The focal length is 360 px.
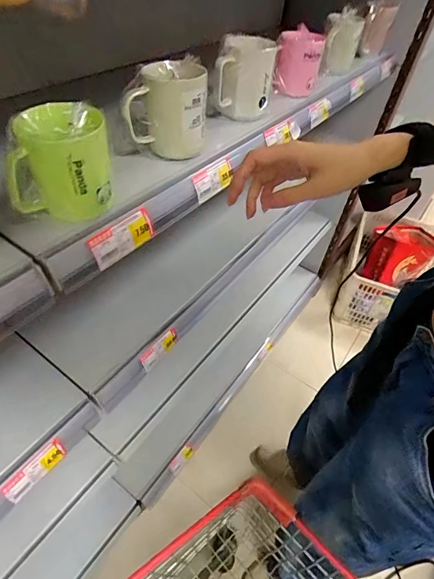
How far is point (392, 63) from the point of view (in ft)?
3.38

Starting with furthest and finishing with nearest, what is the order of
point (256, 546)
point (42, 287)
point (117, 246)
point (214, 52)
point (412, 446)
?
point (214, 52), point (256, 546), point (412, 446), point (117, 246), point (42, 287)

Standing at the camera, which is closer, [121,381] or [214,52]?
[121,381]

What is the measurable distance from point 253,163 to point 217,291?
42.2 cm

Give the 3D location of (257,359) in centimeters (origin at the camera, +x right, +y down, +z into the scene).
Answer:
(15.6, 26.9, 136.9)

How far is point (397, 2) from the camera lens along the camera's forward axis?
0.93m

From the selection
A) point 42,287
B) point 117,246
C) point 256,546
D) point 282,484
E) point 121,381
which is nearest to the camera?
point 42,287

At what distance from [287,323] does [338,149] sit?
1.20 m

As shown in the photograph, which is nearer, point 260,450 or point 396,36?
point 396,36

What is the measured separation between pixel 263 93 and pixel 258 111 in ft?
0.10

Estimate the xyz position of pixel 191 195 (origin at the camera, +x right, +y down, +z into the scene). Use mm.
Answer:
(-36, -132, 500)

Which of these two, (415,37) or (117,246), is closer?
(117,246)

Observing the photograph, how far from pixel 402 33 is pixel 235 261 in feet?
2.70

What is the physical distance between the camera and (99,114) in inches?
14.66

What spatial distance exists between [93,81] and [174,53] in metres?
0.28

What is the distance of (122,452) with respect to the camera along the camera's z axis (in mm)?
807

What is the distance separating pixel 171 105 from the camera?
454 millimetres

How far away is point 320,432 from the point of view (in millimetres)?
911

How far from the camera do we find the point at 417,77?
1307 mm

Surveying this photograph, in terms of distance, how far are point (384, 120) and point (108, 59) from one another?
38.00 inches

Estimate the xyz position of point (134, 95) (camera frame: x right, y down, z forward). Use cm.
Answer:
(-10.1, -24.0, 44.0)

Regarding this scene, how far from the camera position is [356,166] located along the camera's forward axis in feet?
1.17

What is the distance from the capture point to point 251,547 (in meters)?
0.72
